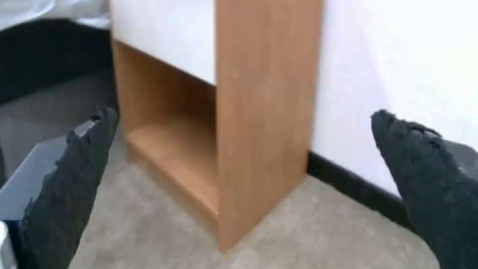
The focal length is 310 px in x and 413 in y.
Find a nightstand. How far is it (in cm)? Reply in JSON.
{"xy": [218, 70], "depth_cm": 52.1}
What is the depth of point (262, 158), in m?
0.67
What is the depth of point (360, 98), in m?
0.69
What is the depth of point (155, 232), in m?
0.68
